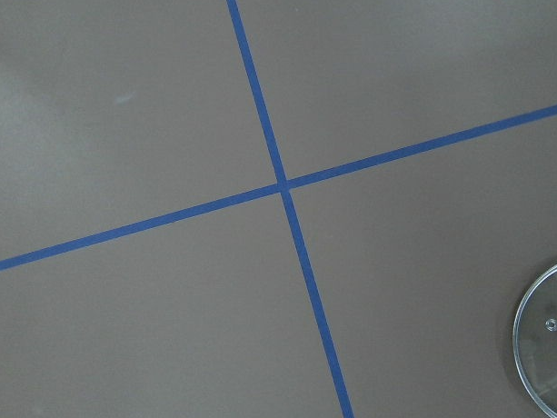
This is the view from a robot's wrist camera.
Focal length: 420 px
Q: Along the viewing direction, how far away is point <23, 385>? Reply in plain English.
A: Point <23, 385> lies at roughly 43.8 centimeters from the camera.
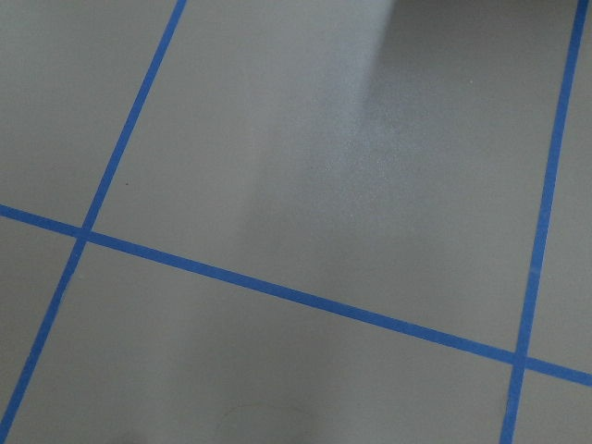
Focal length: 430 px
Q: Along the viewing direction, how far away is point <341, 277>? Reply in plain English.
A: Point <341, 277> lies at roughly 38.0 centimeters from the camera.
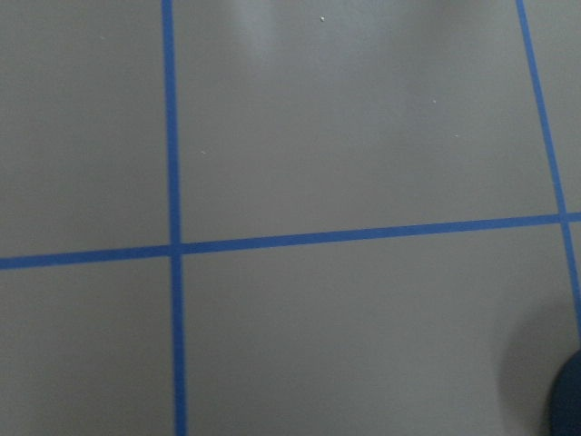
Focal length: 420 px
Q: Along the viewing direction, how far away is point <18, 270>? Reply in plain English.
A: Point <18, 270> lies at roughly 34.8 centimeters from the camera.
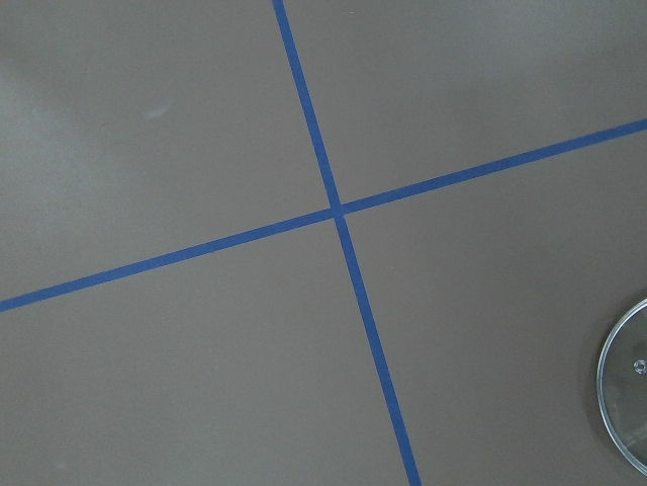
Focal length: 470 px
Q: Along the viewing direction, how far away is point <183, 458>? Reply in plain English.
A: Point <183, 458> lies at roughly 42.7 centimeters from the camera.
